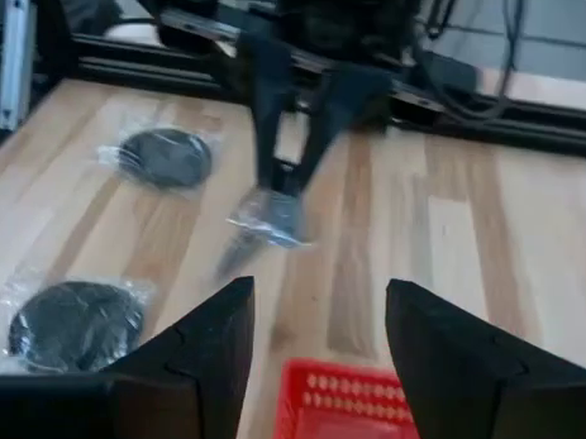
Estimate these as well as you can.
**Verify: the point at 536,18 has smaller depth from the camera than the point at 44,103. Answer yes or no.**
no

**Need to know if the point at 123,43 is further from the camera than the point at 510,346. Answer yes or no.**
yes

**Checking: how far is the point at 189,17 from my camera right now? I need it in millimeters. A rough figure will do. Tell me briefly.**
The point at 189,17 is at a depth of 220mm.

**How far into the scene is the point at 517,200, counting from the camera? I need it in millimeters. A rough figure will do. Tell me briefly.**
The z-distance from the camera to the point at 517,200 is 434mm.

